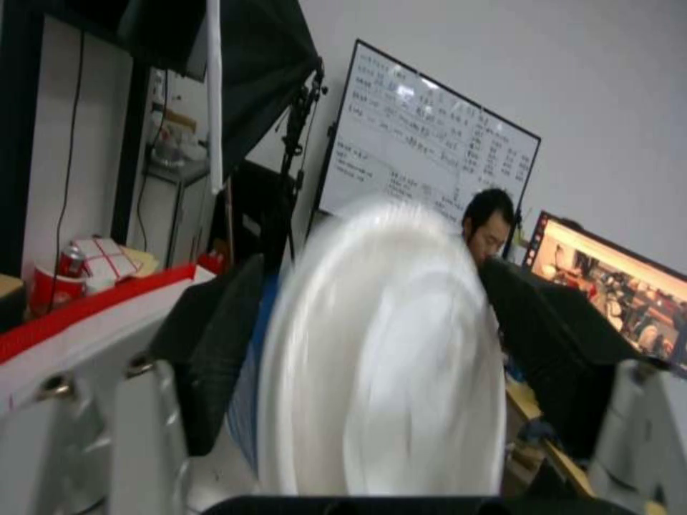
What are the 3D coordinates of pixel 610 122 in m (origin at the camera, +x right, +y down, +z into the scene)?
(1.959, -0.745, 2.527)

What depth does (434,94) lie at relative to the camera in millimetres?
2288

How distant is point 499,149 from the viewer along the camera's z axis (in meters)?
2.414

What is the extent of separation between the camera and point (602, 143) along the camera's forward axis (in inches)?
100.45

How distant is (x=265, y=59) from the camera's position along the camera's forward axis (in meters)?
1.066

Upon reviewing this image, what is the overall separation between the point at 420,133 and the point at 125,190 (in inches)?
70.39

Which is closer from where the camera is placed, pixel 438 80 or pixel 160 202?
pixel 160 202

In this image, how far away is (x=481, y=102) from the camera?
7.915 feet

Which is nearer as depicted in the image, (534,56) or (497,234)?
(497,234)

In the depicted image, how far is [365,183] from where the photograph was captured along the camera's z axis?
2.355 meters

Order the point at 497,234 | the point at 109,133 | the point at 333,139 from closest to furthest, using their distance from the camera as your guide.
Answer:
the point at 109,133 < the point at 497,234 < the point at 333,139

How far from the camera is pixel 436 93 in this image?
228.9 centimetres

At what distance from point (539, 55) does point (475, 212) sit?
1542 mm

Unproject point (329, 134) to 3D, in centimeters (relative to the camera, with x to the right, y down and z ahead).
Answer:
(-9.8, -60.7, 228.6)

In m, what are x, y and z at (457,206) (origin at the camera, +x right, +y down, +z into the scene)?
(0.810, -0.274, 2.474)

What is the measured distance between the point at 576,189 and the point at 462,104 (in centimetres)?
107.4

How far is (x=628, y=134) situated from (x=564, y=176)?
525 mm

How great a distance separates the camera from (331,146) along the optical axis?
2.281m

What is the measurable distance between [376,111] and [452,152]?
1.872 ft

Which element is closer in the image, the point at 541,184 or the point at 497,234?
the point at 497,234

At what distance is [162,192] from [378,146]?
132.9cm

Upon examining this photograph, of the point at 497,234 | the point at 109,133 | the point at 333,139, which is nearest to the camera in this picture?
the point at 109,133

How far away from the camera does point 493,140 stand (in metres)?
2.394
